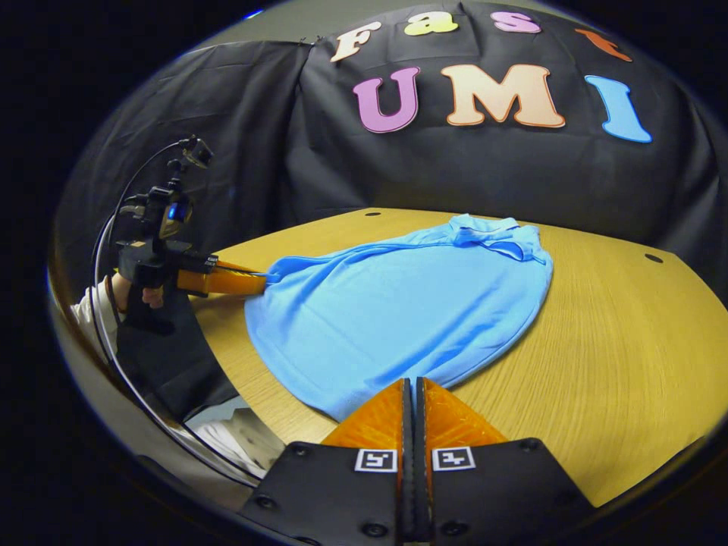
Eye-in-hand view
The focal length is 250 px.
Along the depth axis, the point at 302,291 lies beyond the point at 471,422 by 22 cm.
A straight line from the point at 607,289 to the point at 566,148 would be 52 cm long.
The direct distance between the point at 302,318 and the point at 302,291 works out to 5 cm.
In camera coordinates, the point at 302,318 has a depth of 26 cm.
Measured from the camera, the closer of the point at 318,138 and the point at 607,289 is the point at 607,289.
